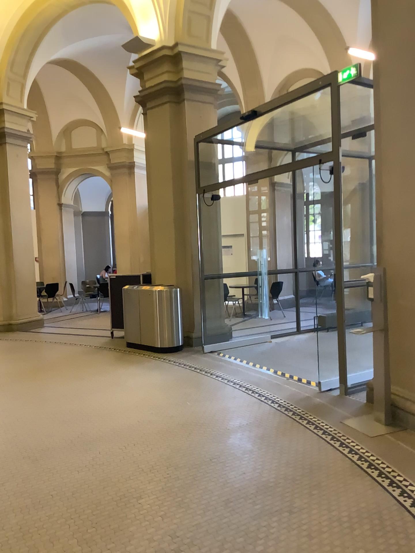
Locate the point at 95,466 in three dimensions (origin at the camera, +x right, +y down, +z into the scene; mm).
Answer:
(-796, 1402, 3281)

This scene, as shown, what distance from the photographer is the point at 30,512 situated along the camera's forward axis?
2.75m

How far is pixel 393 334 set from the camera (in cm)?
379

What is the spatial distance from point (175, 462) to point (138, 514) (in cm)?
65

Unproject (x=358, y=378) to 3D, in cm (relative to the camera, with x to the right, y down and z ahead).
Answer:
(156, 110, 472)

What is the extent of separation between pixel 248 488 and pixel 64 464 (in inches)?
53.7

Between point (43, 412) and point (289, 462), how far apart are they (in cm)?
245

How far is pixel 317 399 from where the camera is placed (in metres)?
4.47

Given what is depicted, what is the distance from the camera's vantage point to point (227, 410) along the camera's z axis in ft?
14.2

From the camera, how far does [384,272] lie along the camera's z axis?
12.8ft

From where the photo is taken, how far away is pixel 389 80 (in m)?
3.90

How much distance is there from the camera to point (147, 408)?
14.6 ft

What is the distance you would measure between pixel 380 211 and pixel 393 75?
1.14 metres

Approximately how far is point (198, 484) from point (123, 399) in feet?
6.23

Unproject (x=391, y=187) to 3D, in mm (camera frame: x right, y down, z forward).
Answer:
(1584, -708, 3941)

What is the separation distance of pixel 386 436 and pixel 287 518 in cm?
141

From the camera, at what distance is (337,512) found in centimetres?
262

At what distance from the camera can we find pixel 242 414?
4.19 m
